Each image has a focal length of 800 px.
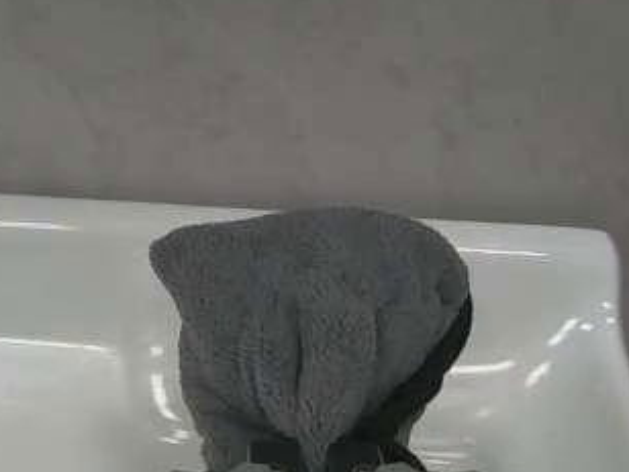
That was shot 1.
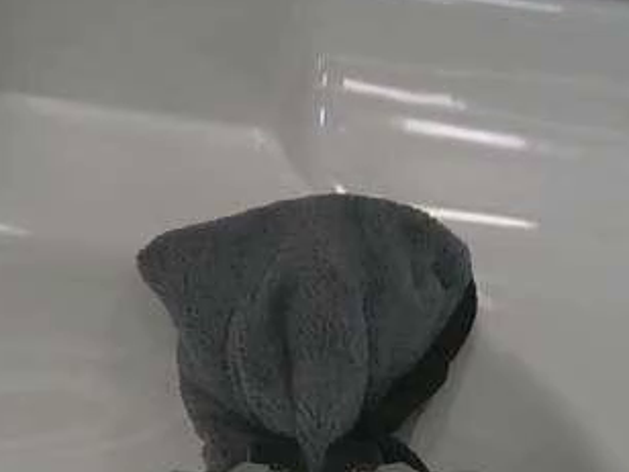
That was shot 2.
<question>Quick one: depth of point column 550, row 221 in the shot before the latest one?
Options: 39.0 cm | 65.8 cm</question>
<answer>39.0 cm</answer>
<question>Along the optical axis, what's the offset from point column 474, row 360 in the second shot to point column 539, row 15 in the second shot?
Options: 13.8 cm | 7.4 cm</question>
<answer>7.4 cm</answer>
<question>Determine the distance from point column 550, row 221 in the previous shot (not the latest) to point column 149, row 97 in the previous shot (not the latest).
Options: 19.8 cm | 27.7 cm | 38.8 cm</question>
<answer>19.8 cm</answer>
